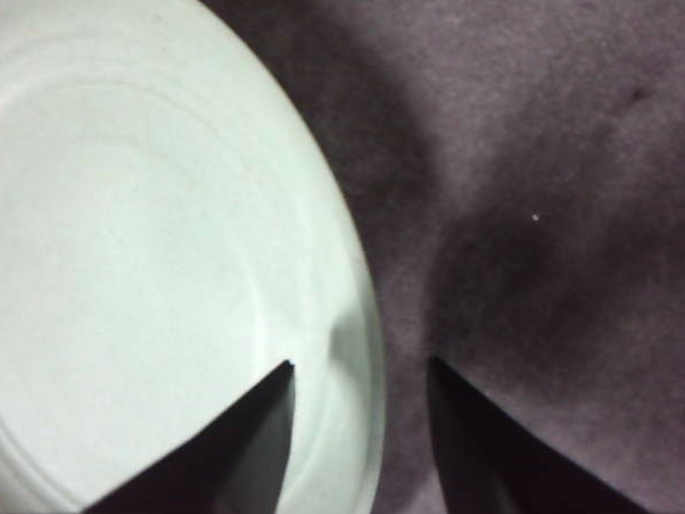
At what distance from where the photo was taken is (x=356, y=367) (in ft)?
0.397

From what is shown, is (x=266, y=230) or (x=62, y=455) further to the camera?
(x=62, y=455)

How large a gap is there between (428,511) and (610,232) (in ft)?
0.278

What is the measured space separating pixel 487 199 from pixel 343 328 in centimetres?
4.5

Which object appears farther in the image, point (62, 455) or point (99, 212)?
point (62, 455)

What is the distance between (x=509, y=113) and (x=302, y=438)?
96 millimetres

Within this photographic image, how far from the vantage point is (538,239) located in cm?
11.2

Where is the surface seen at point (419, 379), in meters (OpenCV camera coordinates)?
(0.019, 0.031, 0.130)

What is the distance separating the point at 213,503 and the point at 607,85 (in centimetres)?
10.4

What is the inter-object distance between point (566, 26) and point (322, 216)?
0.064 meters

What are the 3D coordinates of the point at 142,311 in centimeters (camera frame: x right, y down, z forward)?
(-6.0, 1.6, 15.6)

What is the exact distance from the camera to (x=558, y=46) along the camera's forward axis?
0.104 m

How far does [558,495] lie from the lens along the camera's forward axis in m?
0.069

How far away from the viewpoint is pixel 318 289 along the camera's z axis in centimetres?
12.6

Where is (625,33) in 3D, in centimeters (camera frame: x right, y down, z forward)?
(5.5, -4.4, 9.9)

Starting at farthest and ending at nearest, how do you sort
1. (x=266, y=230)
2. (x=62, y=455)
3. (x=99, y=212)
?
1. (x=62, y=455)
2. (x=99, y=212)
3. (x=266, y=230)

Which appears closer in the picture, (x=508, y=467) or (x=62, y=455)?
(x=508, y=467)

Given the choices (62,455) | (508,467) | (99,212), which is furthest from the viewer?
(62,455)

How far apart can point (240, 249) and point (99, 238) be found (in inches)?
1.94

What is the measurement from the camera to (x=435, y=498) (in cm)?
13.4

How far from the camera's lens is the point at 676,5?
95 millimetres

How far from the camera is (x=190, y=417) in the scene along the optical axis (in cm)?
15.7

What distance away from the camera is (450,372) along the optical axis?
4.36 inches
